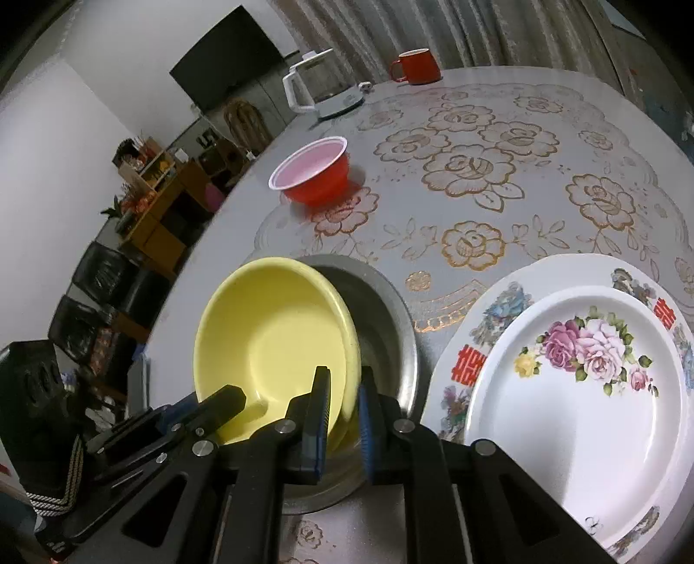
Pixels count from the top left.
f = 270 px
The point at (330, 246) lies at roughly 277 millimetres from the camera.
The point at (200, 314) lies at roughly 334 millimetres from the camera.
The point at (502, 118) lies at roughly 273 millimetres from the camera.
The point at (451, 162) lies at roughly 265 millimetres from the camera.
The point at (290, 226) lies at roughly 336 millimetres from the camera.
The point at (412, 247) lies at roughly 228 millimetres from the camera.
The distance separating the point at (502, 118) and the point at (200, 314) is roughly 530 millimetres.
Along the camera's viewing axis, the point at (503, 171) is 224 millimetres out.
